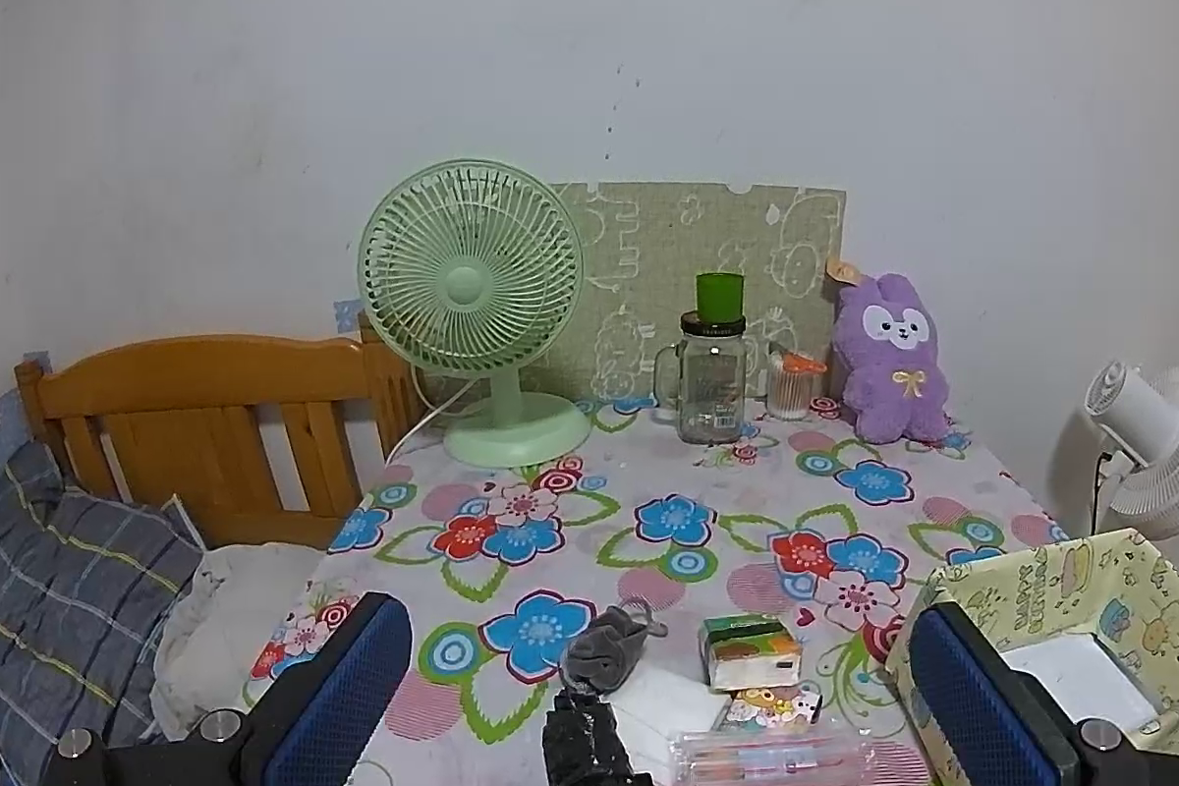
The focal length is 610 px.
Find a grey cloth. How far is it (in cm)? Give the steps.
Location: (604, 649)
Edges: (586, 628), (634, 669)
Apparent size = √((634 − 586)² + (669 − 628)²) = 63 px
Actual size ≈ 3.7 cm
Distance from the camera = focal length × actual size ÷ apparent size = 610 × 3.7 ÷ 63 = 35.8 cm
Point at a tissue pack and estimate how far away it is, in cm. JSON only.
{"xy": [745, 649], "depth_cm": 34.1}
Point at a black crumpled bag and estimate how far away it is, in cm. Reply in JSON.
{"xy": [589, 785], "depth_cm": 25.9}
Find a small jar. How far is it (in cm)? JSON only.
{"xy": [790, 386], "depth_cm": 72.5}
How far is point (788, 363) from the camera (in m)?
0.70
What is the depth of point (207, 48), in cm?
55.3
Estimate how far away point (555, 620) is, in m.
0.42
